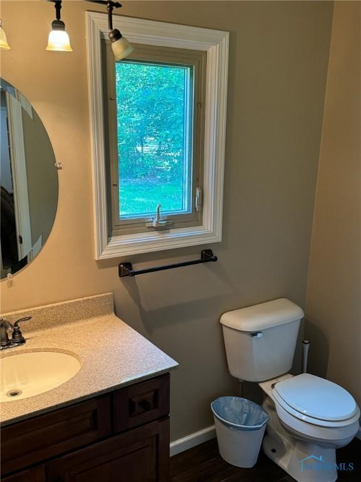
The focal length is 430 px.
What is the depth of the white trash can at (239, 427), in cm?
219.5
